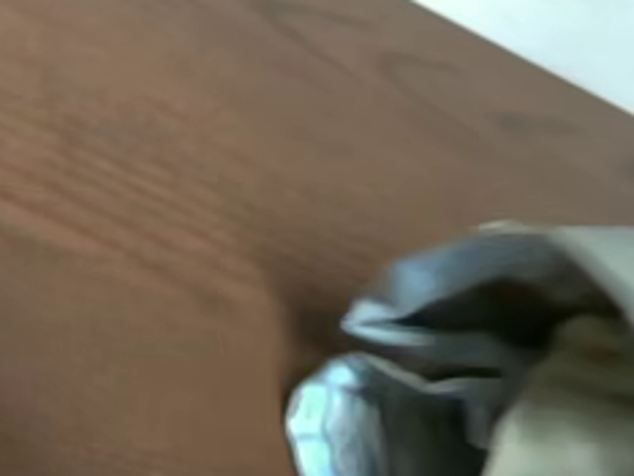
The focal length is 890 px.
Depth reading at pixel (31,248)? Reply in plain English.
From the look of it, pixel (31,248) is 0.341 m from the camera.
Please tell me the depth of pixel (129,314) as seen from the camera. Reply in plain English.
The range from the camera to pixel (129,314) is 0.350 m.
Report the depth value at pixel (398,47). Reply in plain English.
From the lens, pixel (398,47) is about 0.620 m away.
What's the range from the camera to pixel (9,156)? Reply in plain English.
Measured from the camera, pixel (9,156) is 0.363 m away.
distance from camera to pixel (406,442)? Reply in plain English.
Looking through the camera, pixel (406,442) is about 0.367 m away.
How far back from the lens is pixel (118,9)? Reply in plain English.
From the lens, pixel (118,9) is about 0.468 m away.
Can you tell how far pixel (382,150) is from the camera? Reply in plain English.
Looking through the camera, pixel (382,150) is about 0.527 m away.
